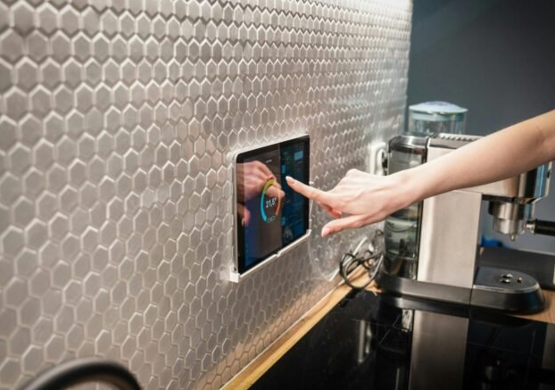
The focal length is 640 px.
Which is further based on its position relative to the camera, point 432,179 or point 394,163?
point 394,163

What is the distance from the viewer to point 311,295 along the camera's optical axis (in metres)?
1.31

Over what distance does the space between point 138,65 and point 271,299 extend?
542mm

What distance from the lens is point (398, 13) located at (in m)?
1.70

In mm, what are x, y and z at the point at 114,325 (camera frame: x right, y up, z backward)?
(-184, -147, -730)

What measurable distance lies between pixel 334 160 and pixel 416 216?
0.75 ft

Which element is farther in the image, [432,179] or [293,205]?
[293,205]

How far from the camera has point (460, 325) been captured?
127 centimetres

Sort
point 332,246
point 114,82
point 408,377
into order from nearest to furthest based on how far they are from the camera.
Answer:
point 114,82 < point 408,377 < point 332,246

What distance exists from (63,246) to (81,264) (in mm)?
34

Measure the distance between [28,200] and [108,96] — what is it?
5.7 inches

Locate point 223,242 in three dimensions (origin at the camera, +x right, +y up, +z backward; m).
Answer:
(-0.08, -0.07, -0.94)

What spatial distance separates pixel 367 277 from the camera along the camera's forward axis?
1527mm

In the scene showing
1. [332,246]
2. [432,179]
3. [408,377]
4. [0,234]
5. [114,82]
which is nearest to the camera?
[0,234]

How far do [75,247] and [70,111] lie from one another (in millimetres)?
138

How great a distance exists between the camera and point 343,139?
138cm

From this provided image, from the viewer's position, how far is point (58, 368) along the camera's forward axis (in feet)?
1.46

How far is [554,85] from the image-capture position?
1873 millimetres

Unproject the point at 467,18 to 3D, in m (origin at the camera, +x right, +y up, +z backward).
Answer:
(0.57, 0.53, -1.94)

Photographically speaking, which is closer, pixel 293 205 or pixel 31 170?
pixel 31 170

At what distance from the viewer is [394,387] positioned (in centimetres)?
102

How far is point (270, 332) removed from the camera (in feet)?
3.75

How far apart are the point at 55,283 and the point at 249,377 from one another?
0.48 metres
